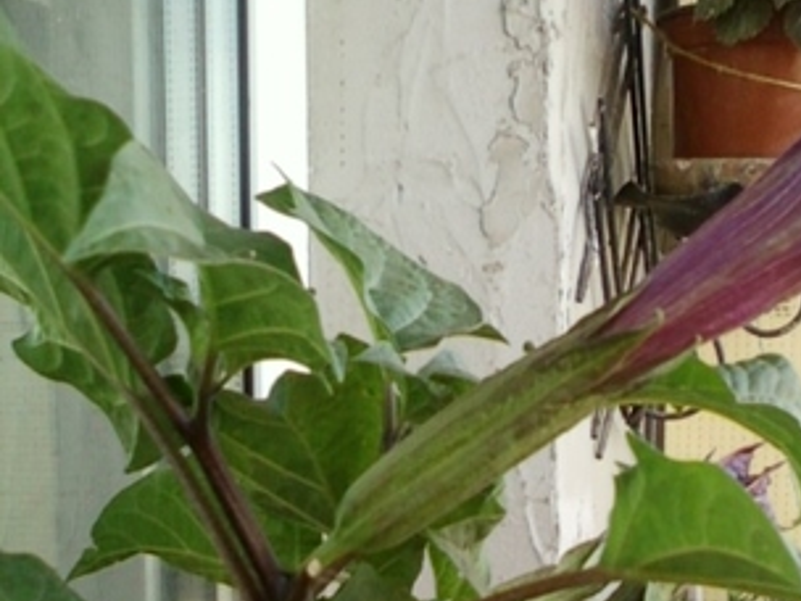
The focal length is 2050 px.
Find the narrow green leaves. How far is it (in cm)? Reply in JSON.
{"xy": [386, 278], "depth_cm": 51.0}
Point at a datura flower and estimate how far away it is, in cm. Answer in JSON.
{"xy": [731, 272], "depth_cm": 42.5}
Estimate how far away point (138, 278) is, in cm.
47.6
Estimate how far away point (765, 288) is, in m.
0.425
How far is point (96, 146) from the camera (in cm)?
39.3
